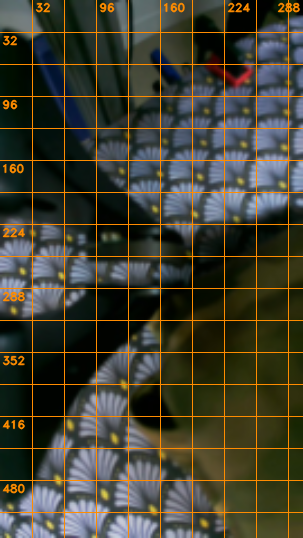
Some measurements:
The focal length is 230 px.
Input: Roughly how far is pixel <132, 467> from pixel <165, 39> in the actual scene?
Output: My estimate is 158.3 cm.
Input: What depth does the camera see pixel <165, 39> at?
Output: The depth is 111.1 cm.
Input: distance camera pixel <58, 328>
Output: It's roughly 7.1 cm from the lens.
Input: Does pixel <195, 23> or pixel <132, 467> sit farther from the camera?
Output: The more distant is pixel <195, 23>.
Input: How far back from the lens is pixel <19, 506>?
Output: It's about 12.7 cm away.
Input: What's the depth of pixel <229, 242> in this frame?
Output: That's 14.6 cm.
